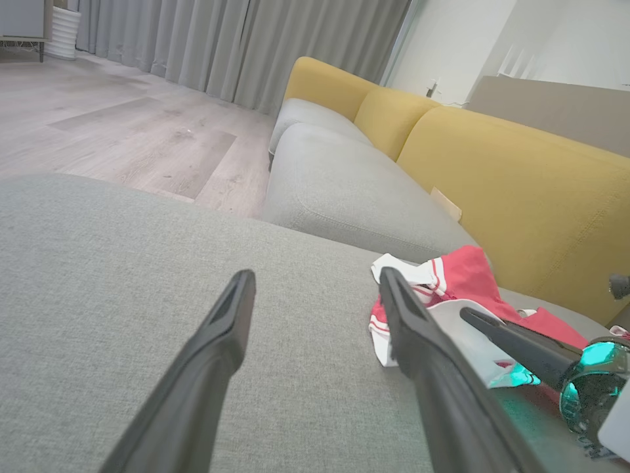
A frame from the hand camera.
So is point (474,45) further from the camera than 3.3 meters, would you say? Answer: No.
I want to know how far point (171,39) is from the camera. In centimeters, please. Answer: ~319.7 centimeters.
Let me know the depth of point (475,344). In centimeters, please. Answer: ~26.7 centimeters.
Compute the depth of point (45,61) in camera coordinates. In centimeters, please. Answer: ~233.0 centimeters.
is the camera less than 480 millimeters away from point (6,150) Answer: No.
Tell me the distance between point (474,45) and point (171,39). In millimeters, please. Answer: ~2825 millimeters.
